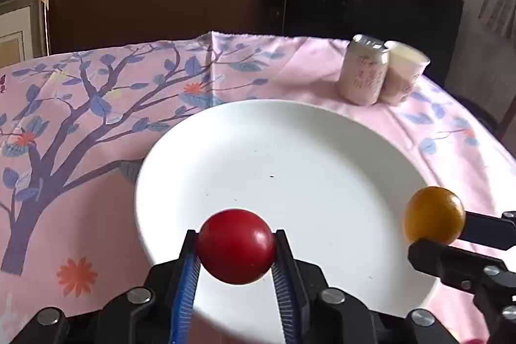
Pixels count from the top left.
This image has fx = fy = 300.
[request] Suppose the image is a map with north at the bottom. Is the red tomato located at <234, 239> north of the white paper cup?
[reply] Yes
[request] Imagine a barrier running down the right edge of the frame. Which would be nearer to it sideways, the red tomato located at <234, 239> or the round yellow tomato located at <433, 210>?
[reply] The round yellow tomato
[request] A vertical line sweeps across the photo from left to right. Which does it reach last, the red tomato located at <234, 239> or the white paper cup?
[reply] The white paper cup
[request] The white paper cup would fall on which page of a book spread, left or right, if the image is printed as-is?
[reply] Right
[request] Under the convention that brightness falls off with distance from the lens in a depth image, which object shows up more brightly, the white paper cup or the round yellow tomato located at <433, 210>?
[reply] The round yellow tomato
